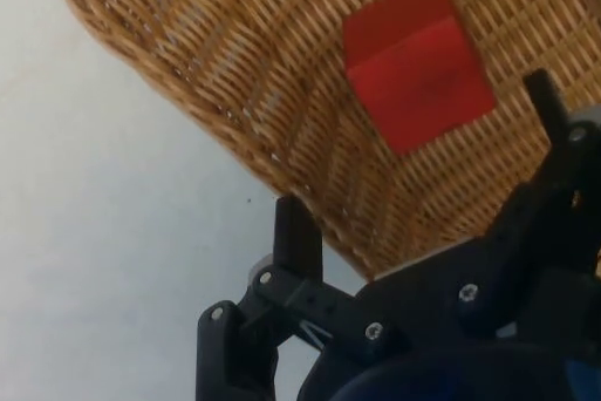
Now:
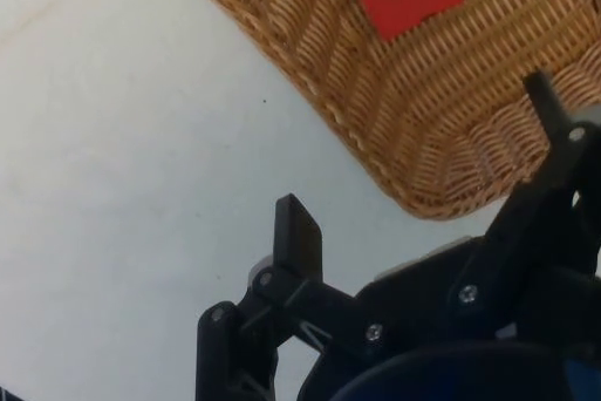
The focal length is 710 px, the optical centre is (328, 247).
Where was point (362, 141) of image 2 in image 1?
[368, 256]
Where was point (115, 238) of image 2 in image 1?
[80, 345]
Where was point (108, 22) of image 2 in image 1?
[58, 121]
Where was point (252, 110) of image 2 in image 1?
[235, 209]
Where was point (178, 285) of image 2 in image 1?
[155, 389]
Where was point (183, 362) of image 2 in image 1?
out of view
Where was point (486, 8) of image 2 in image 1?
[513, 100]
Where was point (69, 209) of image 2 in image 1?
[25, 317]
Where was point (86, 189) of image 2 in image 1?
[43, 296]
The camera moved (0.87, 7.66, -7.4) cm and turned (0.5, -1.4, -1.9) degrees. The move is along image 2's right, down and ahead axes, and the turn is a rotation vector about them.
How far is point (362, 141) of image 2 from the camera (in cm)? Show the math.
In image 1: (368, 256)
Lens distortion: small
With the camera's turn undone = (368, 256) rotated by (-0.5, 1.4, 1.9) degrees = (385, 264)
Shift in y = 264 - 141 = 123 px
Pixels from centre = 264 - 247 = 17 px
Depth = (focal length * move down - pixels from centre * move ahead) / shift = (710 * 7.66 - 17 * (-7.4)) / 123 = (5438.6 - (-125.8)) / 123 = 5564.4 / 123 = 45.2 cm
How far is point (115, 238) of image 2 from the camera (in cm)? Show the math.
In image 1: (80, 345)
Lens distortion: small
With the camera's turn undone = (80, 345) rotated by (-0.5, 1.4, 1.9) degrees = (96, 343)
Shift in y = 343 - 238 = 105 px
Pixels from centre = 343 - 247 = 96 px
Depth = (focal length * move down - pixels from centre * move ahead) / shift = (710 * 7.66 - 96 * (-7.4)) / 105 = (5438.6 - (-710.4)) / 105 = 6149 / 105 = 58.6 cm
